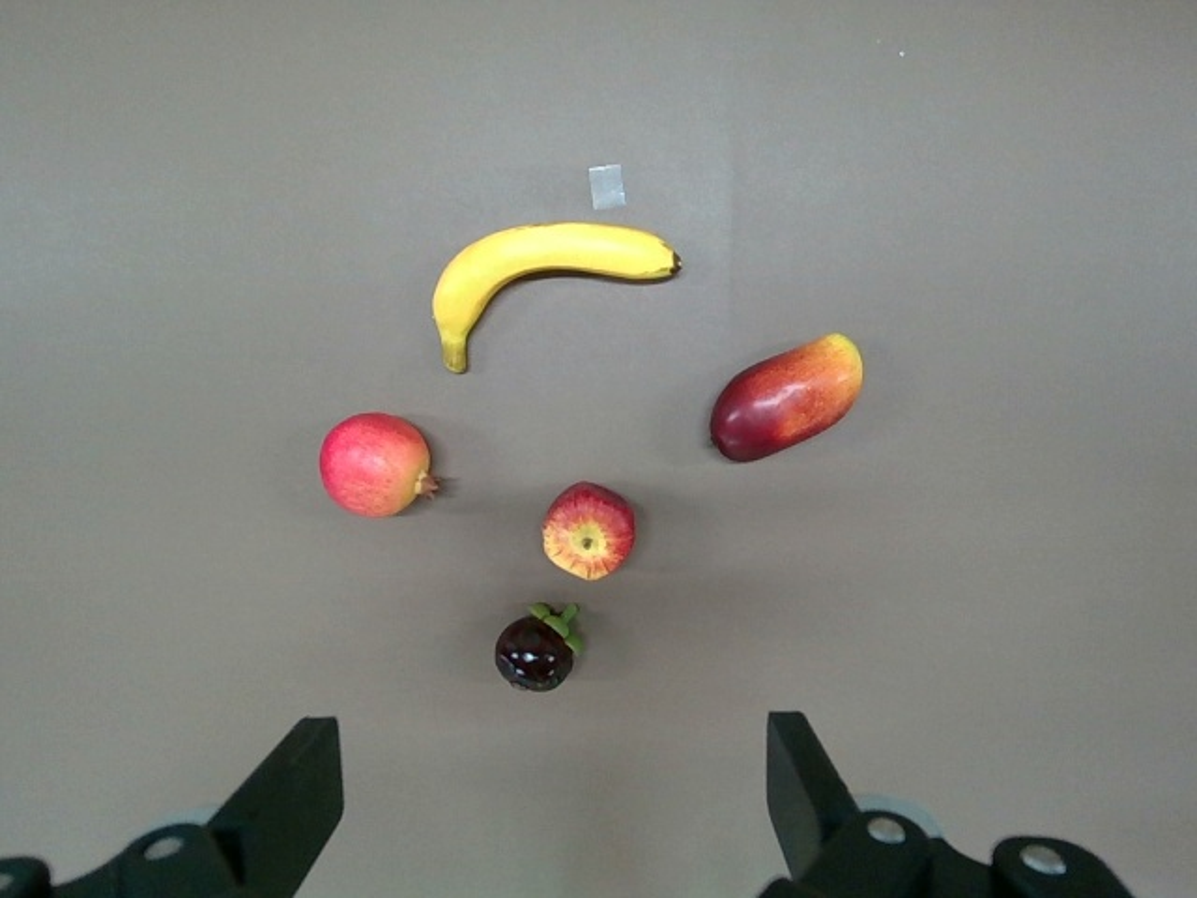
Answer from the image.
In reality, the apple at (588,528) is 7 centimetres wide.
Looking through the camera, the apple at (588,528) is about 52 centimetres away.
